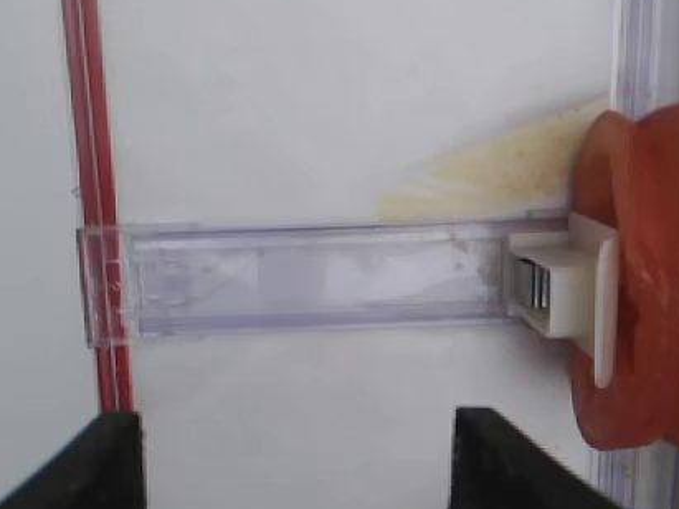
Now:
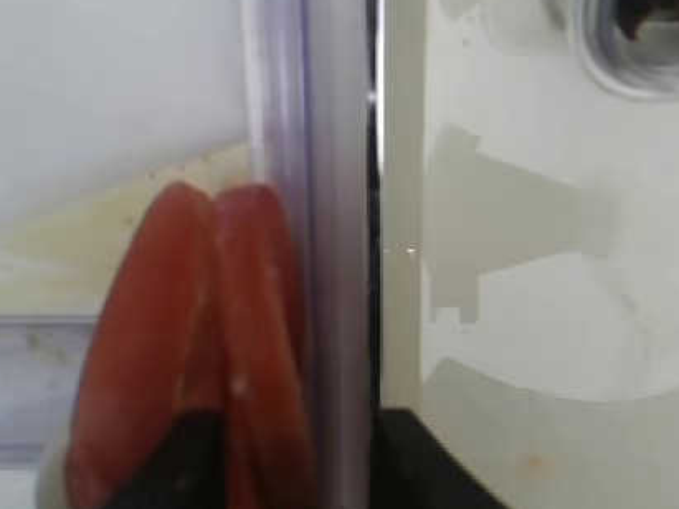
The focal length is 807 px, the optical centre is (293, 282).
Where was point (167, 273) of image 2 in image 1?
[649, 149]
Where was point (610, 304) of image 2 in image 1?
out of view
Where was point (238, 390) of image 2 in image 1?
out of view
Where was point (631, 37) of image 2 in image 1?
out of view
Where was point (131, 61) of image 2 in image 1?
[538, 48]
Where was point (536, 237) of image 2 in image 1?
out of view
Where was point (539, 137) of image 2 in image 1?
out of view
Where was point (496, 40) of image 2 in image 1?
out of view
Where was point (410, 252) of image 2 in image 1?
out of view
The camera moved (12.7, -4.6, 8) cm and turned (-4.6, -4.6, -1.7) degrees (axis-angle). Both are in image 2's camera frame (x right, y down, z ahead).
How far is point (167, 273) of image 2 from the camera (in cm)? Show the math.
Same point in image 1: (649, 149)
Lens distortion: small
With the camera's turn undone = (649, 149) rotated by (4.6, 4.6, 1.7) degrees = (741, 87)
Disparity in x = 741 − 167 = 574 px
Pixels from centre = 741 − 293 = 448 px
Depth = (focal length × move right − pixels from centre × move ahead) / disparity = (807 × 12.7 − 448 × 8) / 574 = (10248.9 − 3584) / 574 = 6664.9 / 574 = 11.6 cm
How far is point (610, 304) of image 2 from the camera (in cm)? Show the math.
Same point in image 1: out of view, so can't triangulate
Depth ≈ 15.8 cm
